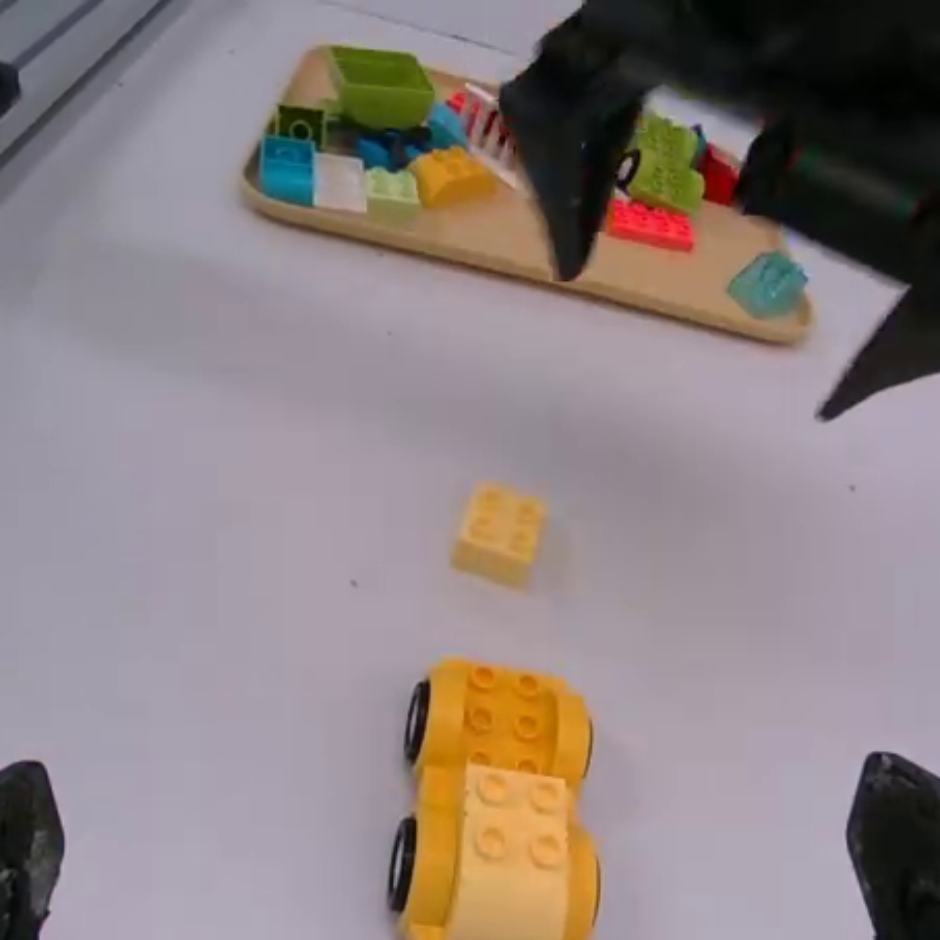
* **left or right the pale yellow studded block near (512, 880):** right
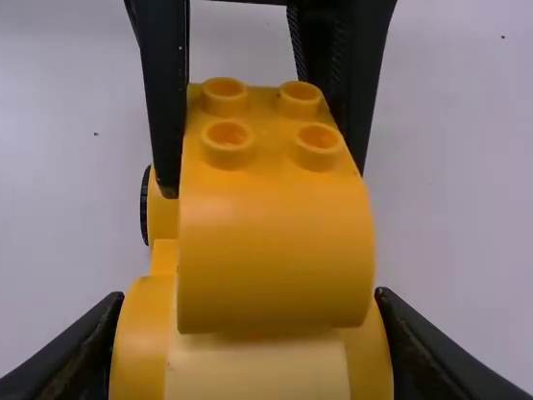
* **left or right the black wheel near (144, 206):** left
